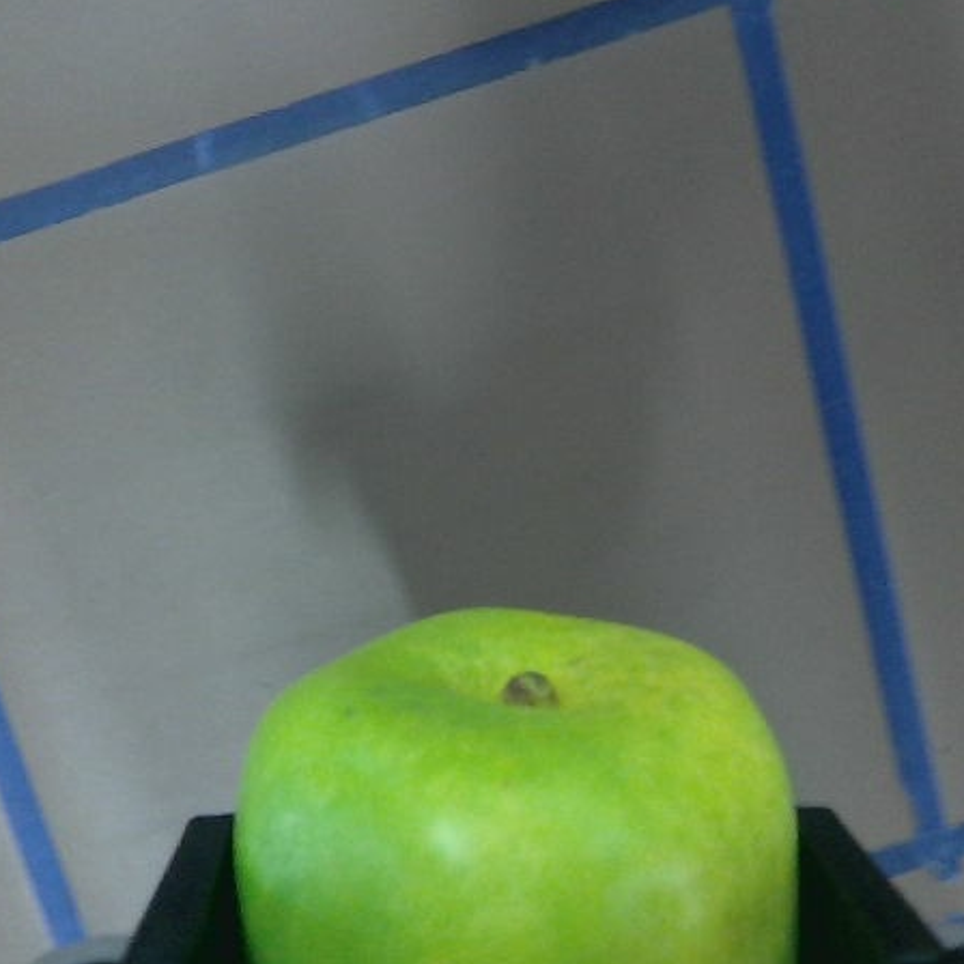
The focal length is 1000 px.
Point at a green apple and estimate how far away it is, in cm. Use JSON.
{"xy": [500, 803], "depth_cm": 12.1}
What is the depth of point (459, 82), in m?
0.249
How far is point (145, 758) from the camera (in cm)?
27.2
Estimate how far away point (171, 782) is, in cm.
27.3
